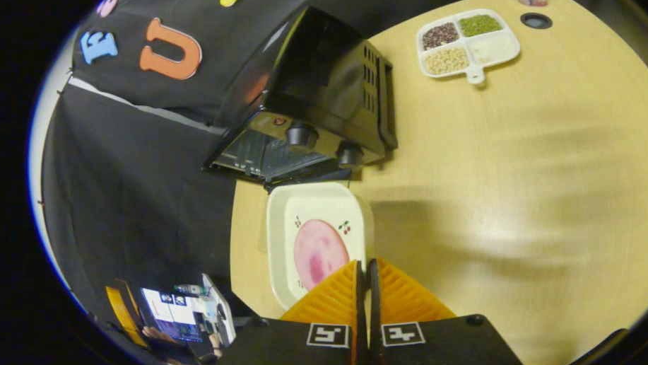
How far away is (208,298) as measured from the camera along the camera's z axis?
3.251 ft

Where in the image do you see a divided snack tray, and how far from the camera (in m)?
(468,45), 0.215 m

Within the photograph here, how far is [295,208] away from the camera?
231 mm

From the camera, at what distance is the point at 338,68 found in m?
0.252

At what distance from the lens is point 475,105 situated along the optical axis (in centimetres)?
22.1

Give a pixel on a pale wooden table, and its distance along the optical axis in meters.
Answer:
(545, 161), 0.145 meters

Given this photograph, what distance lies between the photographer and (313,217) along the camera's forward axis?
8.13 inches

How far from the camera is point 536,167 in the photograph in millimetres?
153

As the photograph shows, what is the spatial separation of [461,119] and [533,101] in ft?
0.333

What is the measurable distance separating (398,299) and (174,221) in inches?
52.54

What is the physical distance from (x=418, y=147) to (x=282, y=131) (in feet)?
0.588

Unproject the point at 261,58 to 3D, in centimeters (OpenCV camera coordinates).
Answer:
(-9.8, -19.6, 27.1)

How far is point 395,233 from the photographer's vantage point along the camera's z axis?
0.933 feet

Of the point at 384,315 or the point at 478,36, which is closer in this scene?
the point at 384,315

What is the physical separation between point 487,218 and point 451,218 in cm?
4.5

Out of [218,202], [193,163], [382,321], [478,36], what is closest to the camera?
[382,321]

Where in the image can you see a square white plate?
(283, 239)

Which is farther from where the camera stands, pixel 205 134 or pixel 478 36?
pixel 205 134

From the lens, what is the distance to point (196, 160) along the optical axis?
97.6 centimetres

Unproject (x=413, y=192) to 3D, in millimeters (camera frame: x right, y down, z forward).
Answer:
(114, 16, 277)
